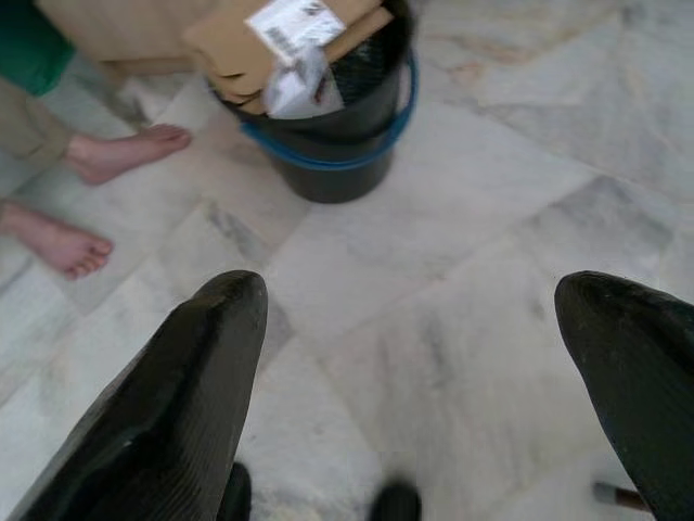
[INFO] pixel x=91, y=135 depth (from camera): 93cm
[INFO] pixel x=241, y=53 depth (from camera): 57cm
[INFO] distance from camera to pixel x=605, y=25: 87cm
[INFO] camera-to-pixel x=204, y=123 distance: 90cm
